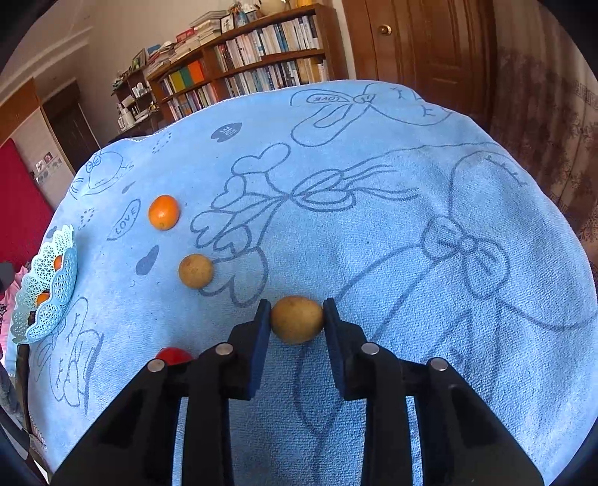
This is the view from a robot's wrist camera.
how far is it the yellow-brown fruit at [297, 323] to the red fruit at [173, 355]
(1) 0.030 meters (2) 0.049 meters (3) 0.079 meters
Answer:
3
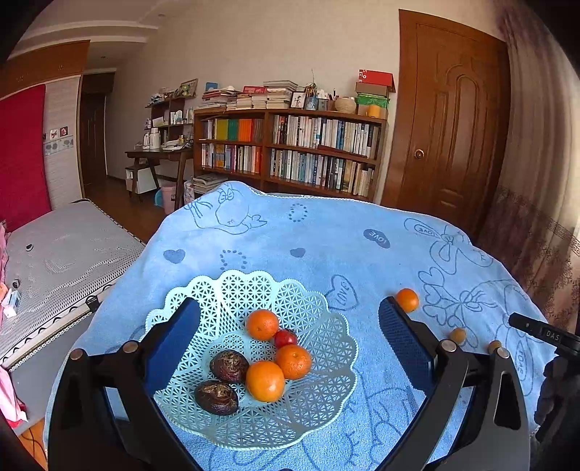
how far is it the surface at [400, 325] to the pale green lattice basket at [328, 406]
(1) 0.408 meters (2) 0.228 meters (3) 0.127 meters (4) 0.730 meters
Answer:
3
